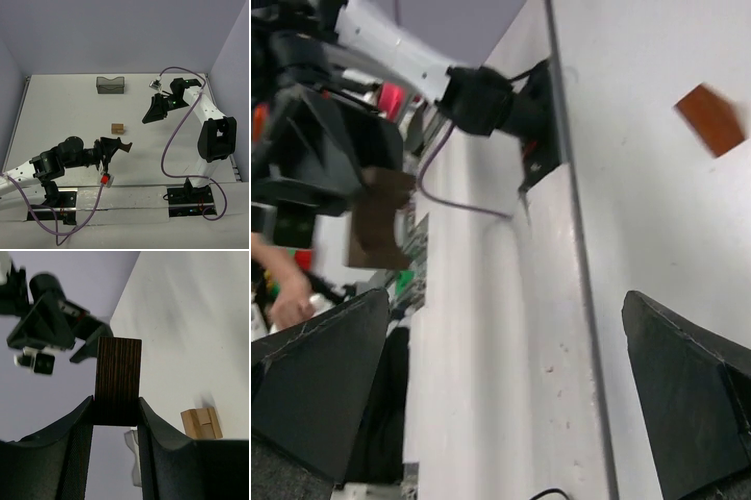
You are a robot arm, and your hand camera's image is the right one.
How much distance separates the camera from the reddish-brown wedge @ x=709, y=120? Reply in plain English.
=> 32.9 centimeters from the camera.
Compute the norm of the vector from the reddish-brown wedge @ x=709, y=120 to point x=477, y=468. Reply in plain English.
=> It comes to 55.4 centimeters.
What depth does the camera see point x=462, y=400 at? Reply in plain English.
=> Somewhere near 69.0 centimeters.
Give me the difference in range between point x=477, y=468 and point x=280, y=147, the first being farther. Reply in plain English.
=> Estimated 32.3 centimeters.
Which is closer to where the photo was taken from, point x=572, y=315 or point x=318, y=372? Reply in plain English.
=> Going with point x=318, y=372.
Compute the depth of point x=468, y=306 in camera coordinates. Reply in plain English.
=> Point x=468, y=306 sits about 73.9 centimeters away.
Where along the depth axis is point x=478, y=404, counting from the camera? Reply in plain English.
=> I'd say 64.1 centimeters.
